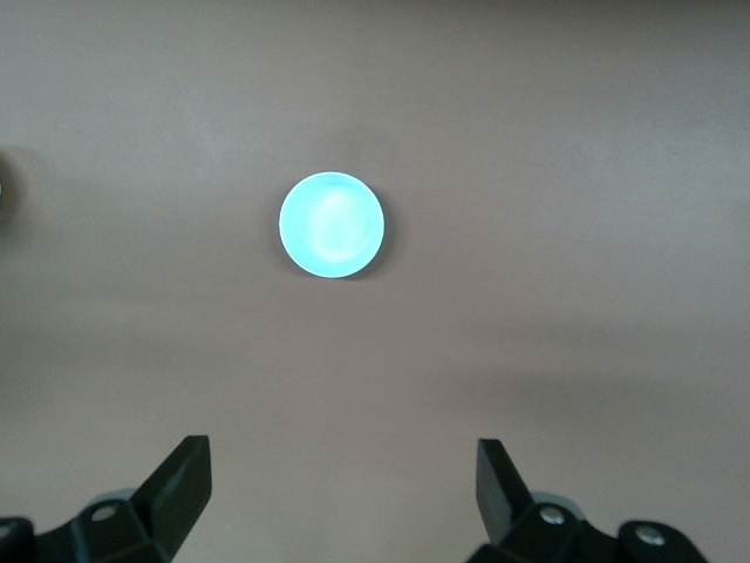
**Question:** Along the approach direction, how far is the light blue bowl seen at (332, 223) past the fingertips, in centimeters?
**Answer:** around 40.3 centimeters

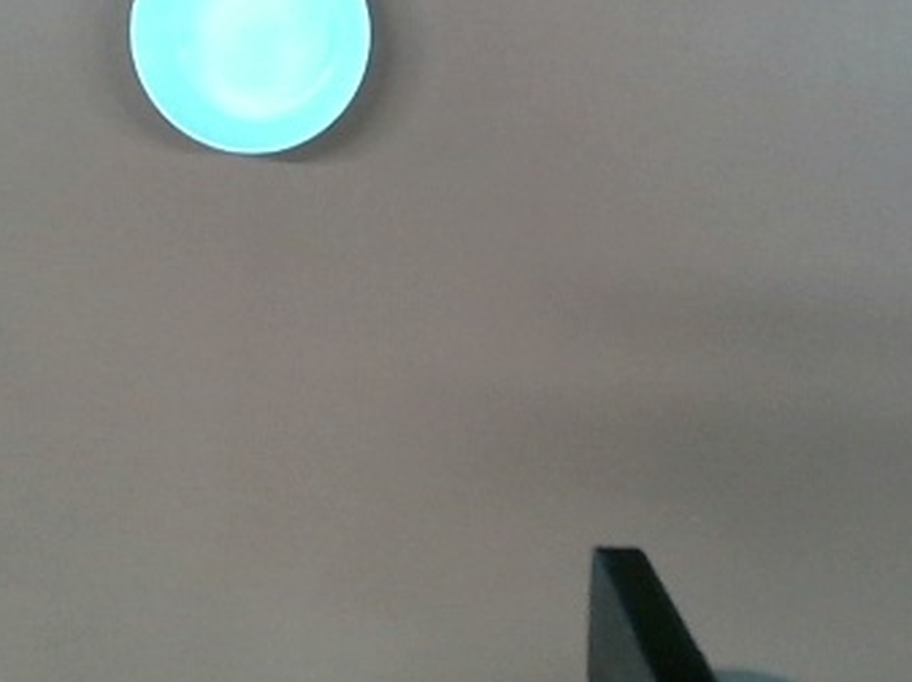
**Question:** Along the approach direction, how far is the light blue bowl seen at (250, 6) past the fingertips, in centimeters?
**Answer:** around 40.9 centimeters

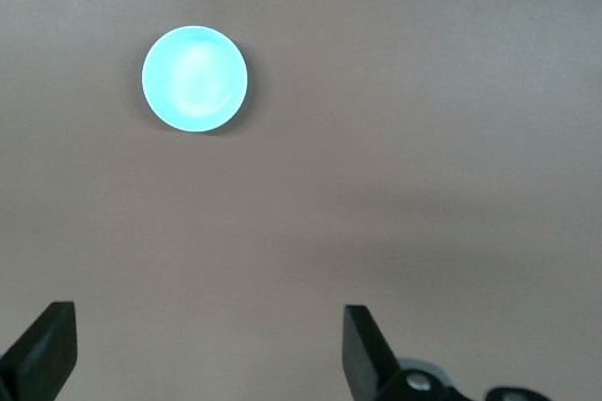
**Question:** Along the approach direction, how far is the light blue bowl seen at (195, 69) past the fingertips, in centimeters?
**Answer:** around 40.8 centimeters

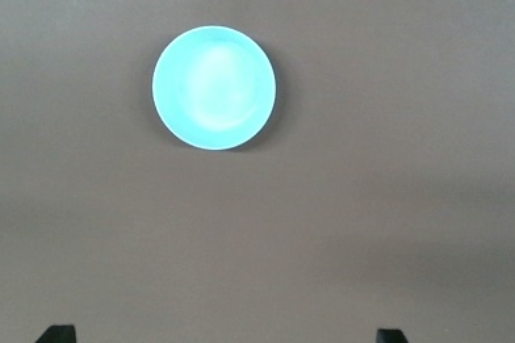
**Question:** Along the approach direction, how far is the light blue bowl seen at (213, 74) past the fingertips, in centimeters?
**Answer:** around 37.8 centimeters

